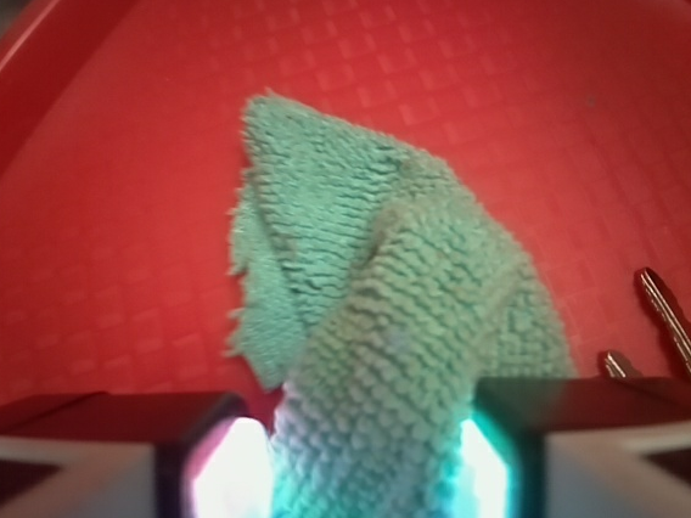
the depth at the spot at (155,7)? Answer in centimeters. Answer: Approximately 11.6 centimeters.
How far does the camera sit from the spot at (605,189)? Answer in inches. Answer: Approximately 3.7 inches.
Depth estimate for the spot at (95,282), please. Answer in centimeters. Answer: Approximately 9.4 centimeters.
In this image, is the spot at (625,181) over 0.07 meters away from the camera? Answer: Yes.
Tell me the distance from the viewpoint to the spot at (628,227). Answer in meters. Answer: Approximately 0.091 meters.
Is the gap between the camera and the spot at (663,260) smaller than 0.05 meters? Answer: No.
